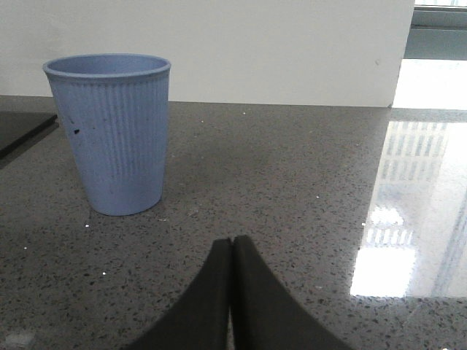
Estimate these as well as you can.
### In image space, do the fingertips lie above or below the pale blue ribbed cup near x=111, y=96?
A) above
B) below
B) below

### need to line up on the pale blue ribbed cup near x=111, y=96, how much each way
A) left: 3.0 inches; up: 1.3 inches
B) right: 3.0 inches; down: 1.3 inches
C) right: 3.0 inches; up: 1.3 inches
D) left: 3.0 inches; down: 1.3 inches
A) left: 3.0 inches; up: 1.3 inches

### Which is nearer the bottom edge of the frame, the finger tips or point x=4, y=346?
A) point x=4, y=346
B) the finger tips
A) point x=4, y=346

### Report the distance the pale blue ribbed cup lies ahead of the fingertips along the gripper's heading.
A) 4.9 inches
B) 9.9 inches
A) 4.9 inches

